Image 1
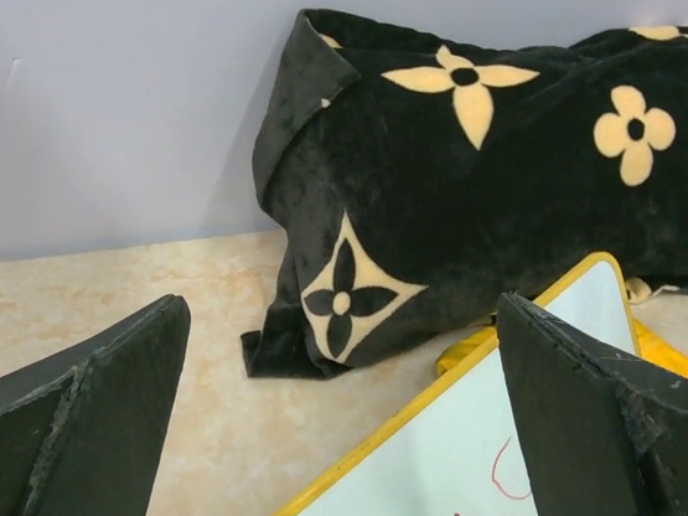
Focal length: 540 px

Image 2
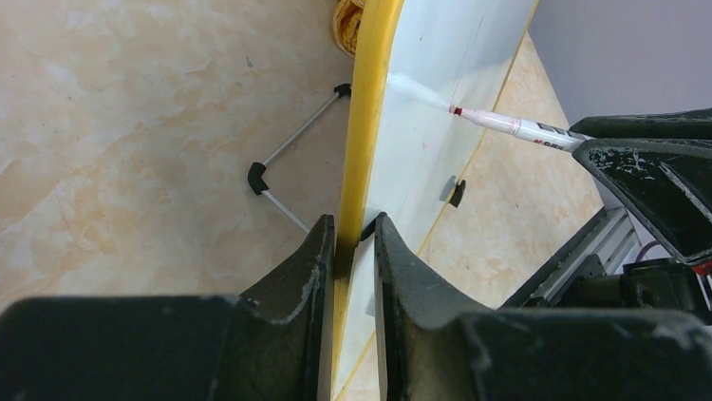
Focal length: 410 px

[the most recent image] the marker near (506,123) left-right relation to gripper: Right.
